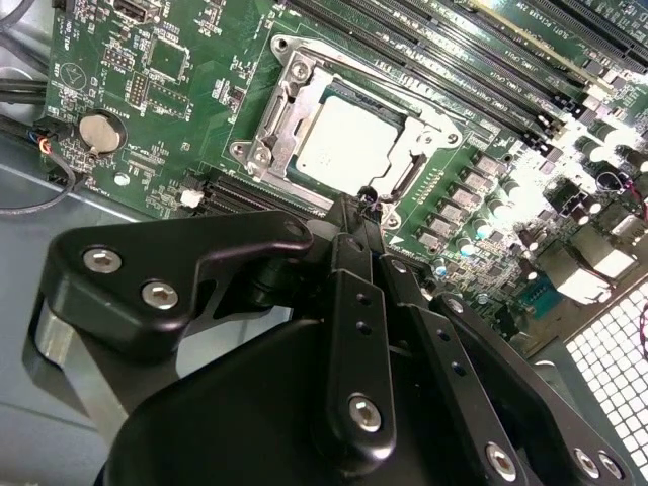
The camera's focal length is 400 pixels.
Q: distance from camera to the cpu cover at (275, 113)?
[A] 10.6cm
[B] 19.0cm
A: B
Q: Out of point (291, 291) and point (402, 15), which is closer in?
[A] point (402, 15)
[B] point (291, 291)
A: B
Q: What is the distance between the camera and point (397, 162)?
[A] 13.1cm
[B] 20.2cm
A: B
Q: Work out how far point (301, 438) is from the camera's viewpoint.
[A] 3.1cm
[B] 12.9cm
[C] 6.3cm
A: C
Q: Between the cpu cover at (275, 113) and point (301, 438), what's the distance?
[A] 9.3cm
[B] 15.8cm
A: B
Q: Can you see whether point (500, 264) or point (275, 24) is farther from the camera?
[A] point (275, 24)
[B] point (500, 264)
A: B
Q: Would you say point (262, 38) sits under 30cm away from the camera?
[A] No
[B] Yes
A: B
